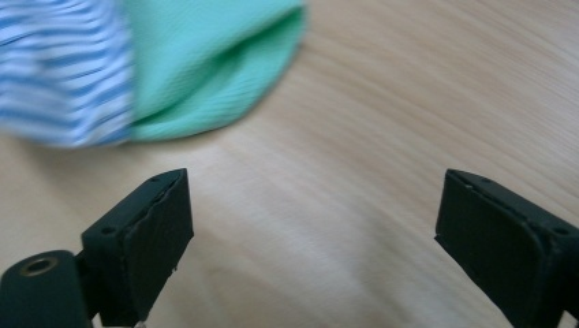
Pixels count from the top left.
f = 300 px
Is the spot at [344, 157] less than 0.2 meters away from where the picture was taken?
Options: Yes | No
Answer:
Yes
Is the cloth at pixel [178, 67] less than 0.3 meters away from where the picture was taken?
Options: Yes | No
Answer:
Yes
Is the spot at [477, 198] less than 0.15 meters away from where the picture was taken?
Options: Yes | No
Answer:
Yes
